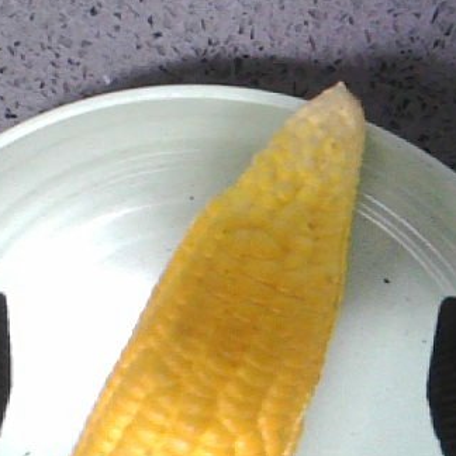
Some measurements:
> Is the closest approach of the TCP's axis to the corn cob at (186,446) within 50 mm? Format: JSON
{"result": true}
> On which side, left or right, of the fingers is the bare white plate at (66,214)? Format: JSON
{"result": "left"}
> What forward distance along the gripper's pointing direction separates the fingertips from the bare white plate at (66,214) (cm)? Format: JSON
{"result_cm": 6.6}
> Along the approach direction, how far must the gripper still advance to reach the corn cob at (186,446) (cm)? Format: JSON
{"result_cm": 1.2}
